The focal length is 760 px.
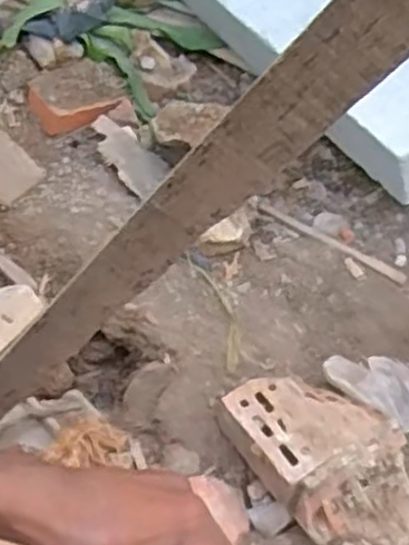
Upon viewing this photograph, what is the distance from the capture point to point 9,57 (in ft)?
3.393

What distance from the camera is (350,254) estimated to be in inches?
38.48

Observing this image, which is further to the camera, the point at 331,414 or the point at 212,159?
the point at 331,414

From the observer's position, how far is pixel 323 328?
91.4cm

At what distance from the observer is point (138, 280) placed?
1.393 ft

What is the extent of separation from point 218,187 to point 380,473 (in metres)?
0.507

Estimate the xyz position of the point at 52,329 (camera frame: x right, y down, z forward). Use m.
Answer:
(-0.099, 0.036, 0.495)

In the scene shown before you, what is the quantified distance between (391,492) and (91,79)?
65.6cm

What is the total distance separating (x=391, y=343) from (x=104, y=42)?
0.587 meters

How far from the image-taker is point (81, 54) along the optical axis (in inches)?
42.72

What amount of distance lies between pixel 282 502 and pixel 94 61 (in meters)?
0.652

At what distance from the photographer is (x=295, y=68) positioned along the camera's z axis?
294mm

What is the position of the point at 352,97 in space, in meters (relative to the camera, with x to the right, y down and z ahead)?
(0.057, -0.068, 0.291)

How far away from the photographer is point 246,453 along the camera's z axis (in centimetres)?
78.1

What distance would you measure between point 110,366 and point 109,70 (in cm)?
43.3

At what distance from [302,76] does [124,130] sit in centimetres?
77.7

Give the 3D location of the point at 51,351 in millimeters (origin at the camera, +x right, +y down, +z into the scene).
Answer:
(-103, 52, 509)

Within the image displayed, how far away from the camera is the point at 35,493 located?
0.428 metres

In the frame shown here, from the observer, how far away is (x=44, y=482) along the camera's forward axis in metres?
0.434

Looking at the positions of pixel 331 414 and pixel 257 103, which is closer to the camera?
pixel 257 103
